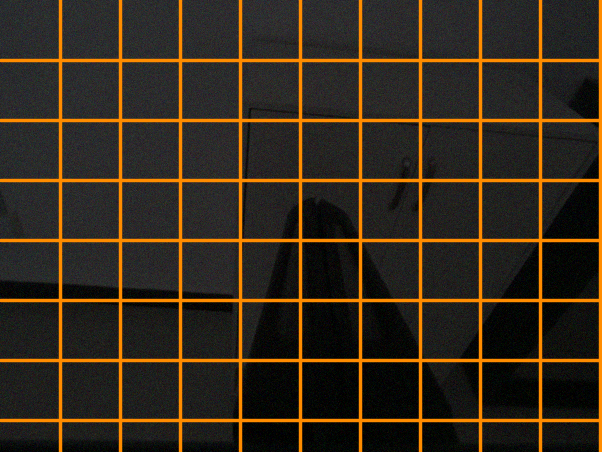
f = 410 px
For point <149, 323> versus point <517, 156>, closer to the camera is point <517, 156>.
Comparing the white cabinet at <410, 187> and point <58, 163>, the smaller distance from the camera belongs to the white cabinet at <410, 187>.
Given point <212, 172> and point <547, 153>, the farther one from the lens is point <212, 172>.
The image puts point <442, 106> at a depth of 54.8 cm.
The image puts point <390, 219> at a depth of 60.2 cm.
